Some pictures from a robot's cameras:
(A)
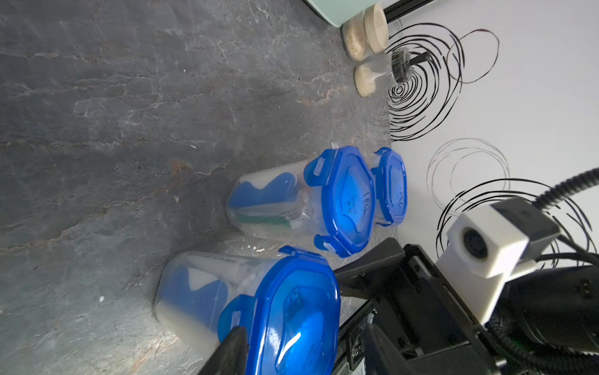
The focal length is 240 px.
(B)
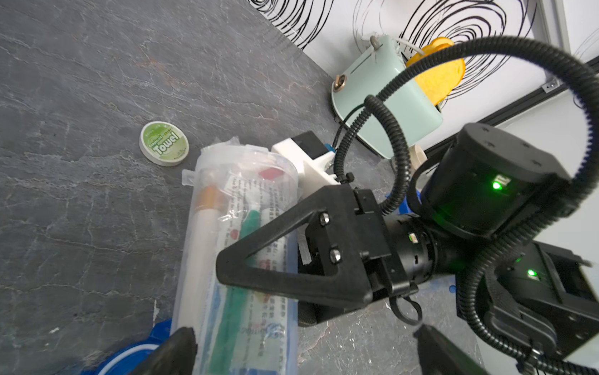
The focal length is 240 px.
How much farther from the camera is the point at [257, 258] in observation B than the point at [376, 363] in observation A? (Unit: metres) 0.056
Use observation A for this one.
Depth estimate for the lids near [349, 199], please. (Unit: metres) 0.195
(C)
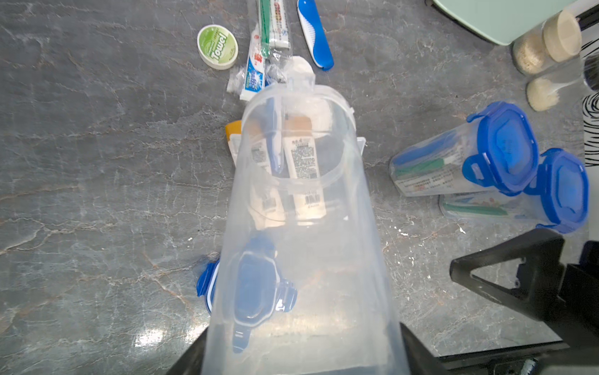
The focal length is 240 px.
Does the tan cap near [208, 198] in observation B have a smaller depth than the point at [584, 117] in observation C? yes
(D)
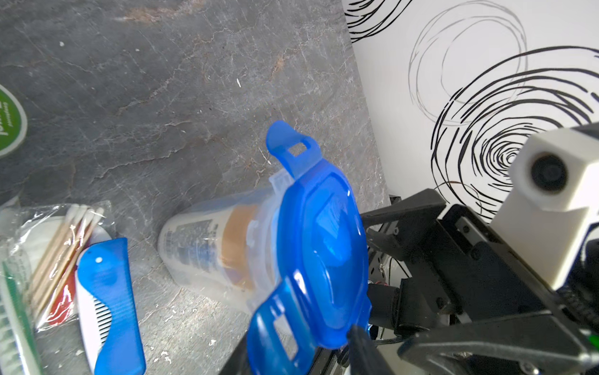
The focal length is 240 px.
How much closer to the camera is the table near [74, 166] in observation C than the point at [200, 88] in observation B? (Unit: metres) 0.087
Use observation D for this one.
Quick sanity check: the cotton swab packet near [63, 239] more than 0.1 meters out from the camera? yes
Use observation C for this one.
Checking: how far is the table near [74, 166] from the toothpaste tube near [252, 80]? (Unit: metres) 0.198
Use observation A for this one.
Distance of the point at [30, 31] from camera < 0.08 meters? no
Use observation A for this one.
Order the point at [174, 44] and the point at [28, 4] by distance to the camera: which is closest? point at [28, 4]
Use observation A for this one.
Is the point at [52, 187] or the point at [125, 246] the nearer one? point at [52, 187]
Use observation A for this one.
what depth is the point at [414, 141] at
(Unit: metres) 0.730
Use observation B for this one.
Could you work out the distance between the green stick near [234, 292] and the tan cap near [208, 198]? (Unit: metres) 0.060
